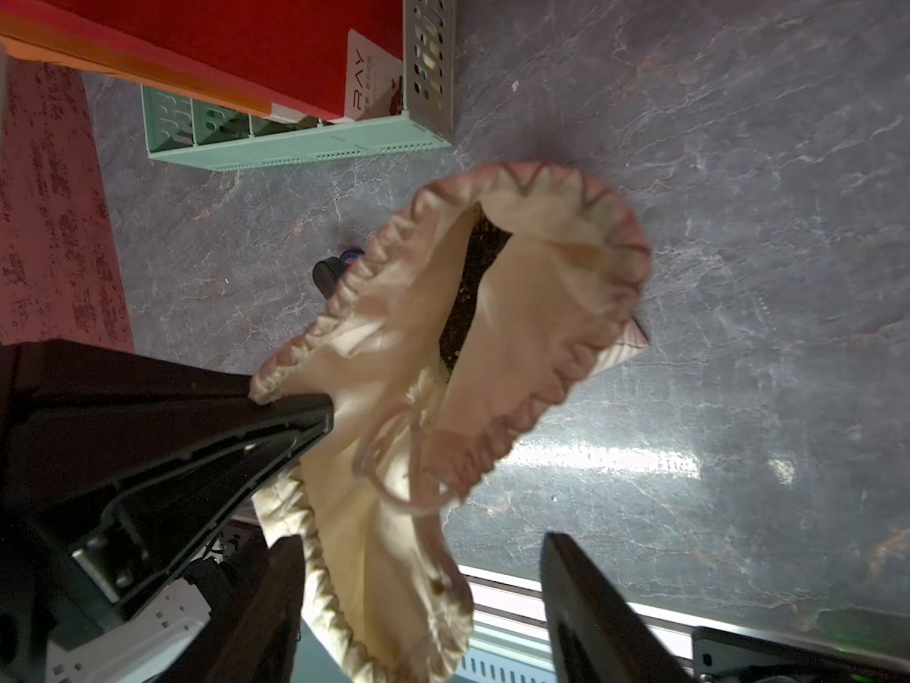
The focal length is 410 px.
the red folder at (222,32) from gripper fingertips (centimeters) = 27
